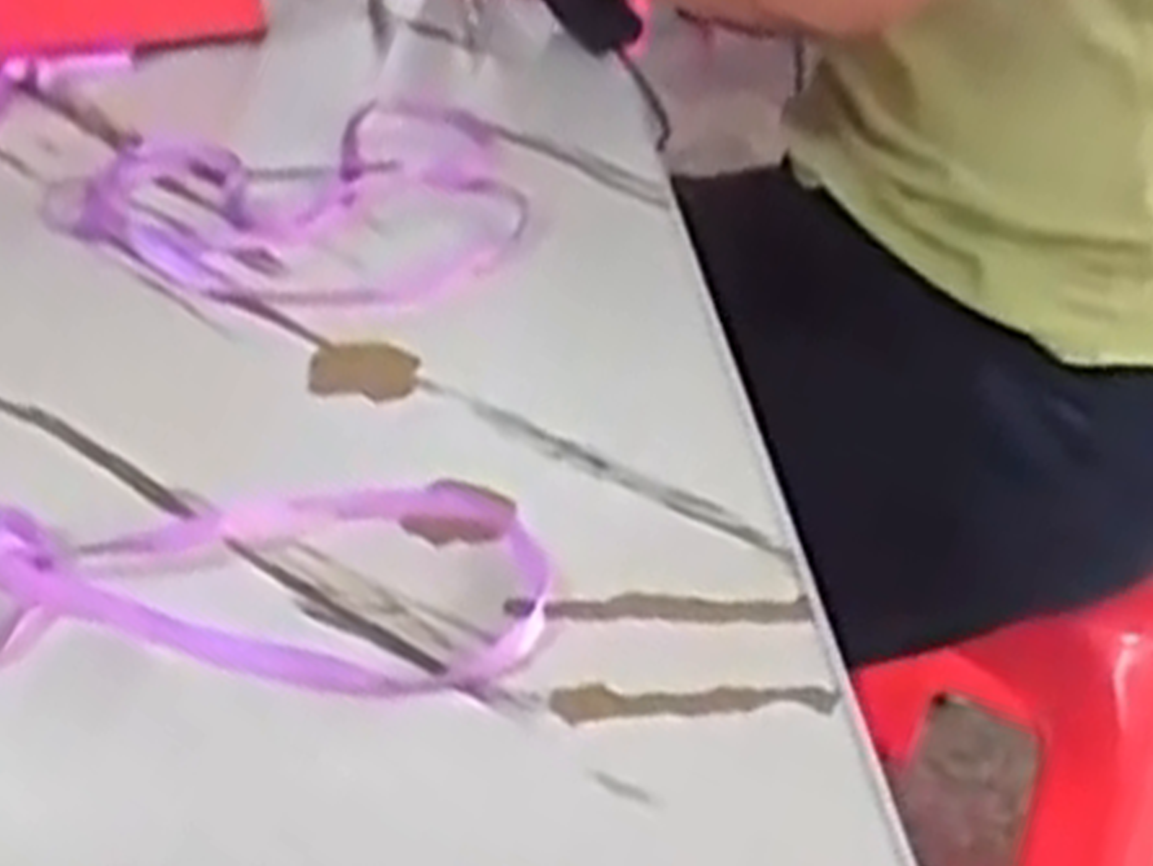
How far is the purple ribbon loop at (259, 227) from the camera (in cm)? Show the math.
Endpoints: (59, 228), (498, 159)
True size ≈ 20.0 cm
Size in pixels = √((498 − 59)² + (228 − 159)²) = 444 px
Focal length ≈ 1870 px
Depth = focal length × true size / size in pixels = 1870 × 20.0 / 444 = 84.2 cm
